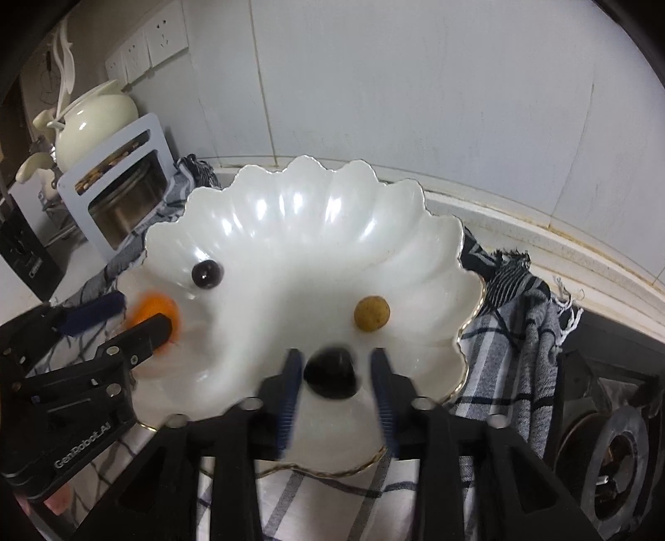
The spot at [295, 457] further away than the spot at [360, 157]? Format: JSON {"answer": false}
Camera-to-spot at [396, 110] range (m)? Format: JSON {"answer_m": 0.197}
Can you tell how far the spot at [504, 99] is from the camera (m)? Format: JSON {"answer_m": 0.142}
Where along the depth axis is the spot at [228, 266], counting from the camera (m)? Format: JSON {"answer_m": 0.241}
